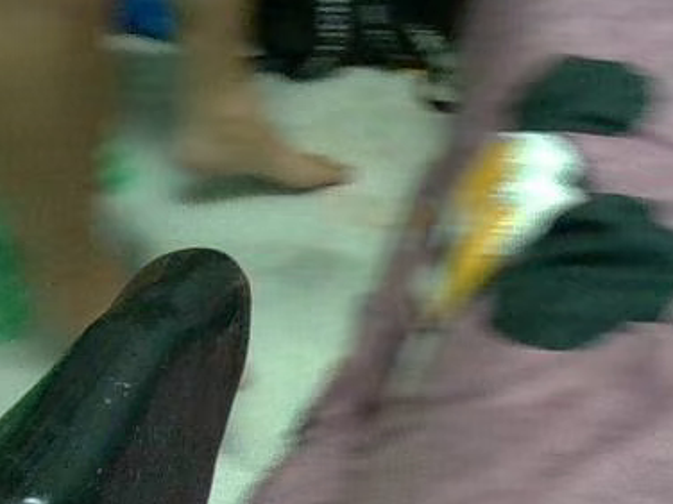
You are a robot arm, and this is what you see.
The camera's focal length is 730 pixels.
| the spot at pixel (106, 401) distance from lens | 6.6 centimetres |
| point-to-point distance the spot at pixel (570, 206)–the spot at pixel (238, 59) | 62.5 centimetres |
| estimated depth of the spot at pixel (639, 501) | 22.3 centimetres |
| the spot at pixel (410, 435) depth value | 31.4 centimetres |
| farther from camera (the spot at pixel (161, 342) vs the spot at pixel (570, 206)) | the spot at pixel (570, 206) |
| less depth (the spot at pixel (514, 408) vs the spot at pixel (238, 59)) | the spot at pixel (514, 408) |
